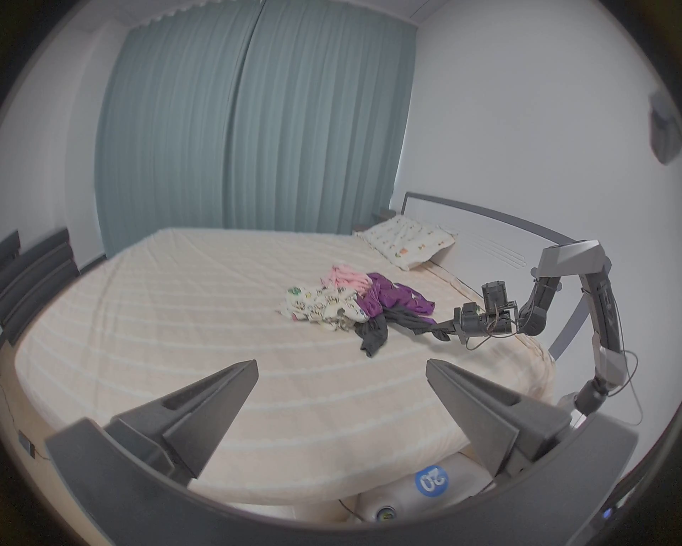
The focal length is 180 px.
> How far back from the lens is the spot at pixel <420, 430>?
~28.5 cm
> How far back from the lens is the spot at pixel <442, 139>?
~105.5 cm
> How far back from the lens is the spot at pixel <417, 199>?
~133.4 cm
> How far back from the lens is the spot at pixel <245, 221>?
~158.9 cm
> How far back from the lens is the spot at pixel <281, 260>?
~91.4 cm
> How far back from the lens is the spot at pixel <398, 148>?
~156.1 cm
